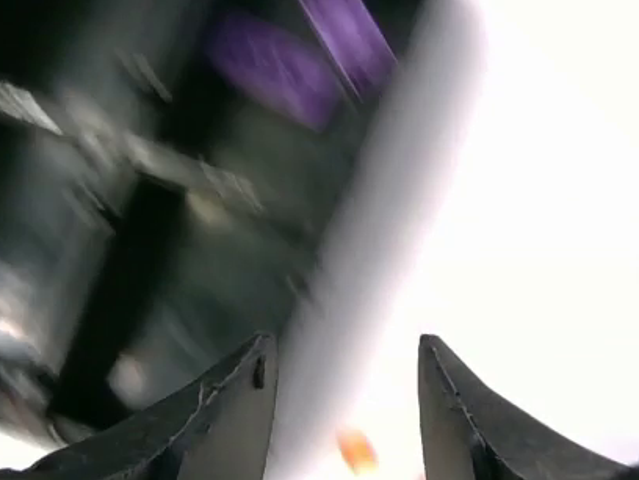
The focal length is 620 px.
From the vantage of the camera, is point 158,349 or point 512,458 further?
point 158,349

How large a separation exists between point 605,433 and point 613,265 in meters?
0.11

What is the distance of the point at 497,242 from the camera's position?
0.38 meters

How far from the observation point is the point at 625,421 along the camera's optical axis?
1.222 feet

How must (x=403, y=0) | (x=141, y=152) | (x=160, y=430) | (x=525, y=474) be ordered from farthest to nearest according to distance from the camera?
1. (x=403, y=0)
2. (x=141, y=152)
3. (x=160, y=430)
4. (x=525, y=474)

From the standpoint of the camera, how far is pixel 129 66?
1.022ft

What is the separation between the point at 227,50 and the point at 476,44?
0.15m

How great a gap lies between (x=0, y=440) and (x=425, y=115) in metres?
0.34

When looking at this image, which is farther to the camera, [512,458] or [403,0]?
[403,0]

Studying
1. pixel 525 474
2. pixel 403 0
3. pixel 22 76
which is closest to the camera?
pixel 525 474

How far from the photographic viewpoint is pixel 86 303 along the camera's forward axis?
317mm

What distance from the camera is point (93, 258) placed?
314mm

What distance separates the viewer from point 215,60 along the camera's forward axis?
1.193 ft

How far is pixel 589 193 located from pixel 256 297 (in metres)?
0.22

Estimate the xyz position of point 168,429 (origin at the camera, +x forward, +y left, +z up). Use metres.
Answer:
(0.088, 0.021, -0.027)

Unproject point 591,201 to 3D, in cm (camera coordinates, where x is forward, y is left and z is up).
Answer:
(37.8, -17.2, 2.4)

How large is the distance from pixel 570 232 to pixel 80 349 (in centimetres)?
29.7

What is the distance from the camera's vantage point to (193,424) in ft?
0.29

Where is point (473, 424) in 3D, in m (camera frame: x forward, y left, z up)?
(0.086, -0.022, -0.027)

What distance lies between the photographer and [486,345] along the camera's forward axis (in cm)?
37.9

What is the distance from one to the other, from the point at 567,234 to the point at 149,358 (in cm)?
27.3

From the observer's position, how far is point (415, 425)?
37.9 cm

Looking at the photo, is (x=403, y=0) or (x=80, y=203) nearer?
(x=80, y=203)
